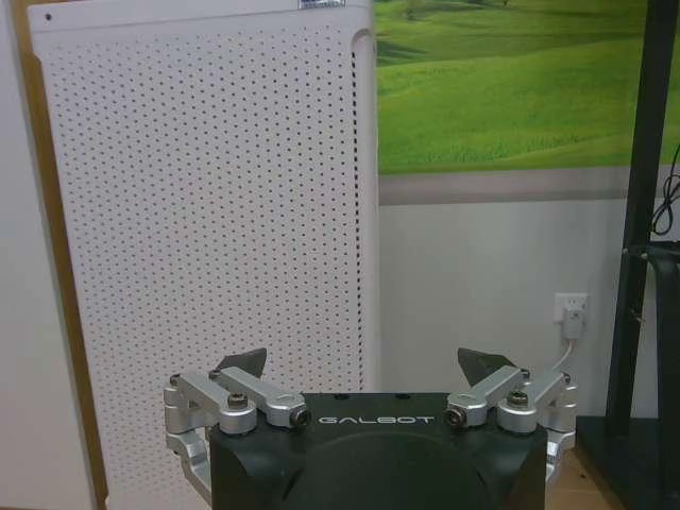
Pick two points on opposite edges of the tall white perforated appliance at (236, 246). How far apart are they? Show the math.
True span ≈ 54.6 cm
Edges: (73, 260), (378, 235)
Span in pixels = √((378 - 73)² + (260 - 235)²) = 306 px
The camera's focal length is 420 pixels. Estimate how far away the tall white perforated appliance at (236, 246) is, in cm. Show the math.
Depth = focal length × true span / span in pixels = 420 × 54.6 / 306 = 74.9 cm
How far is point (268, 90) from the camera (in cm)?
64.2
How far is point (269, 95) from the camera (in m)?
0.64
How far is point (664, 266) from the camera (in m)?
0.88
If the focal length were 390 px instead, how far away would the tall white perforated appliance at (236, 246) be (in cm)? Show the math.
Depth = focal length × true span / span in pixels = 390 × 54.6 / 306 = 69.6 cm
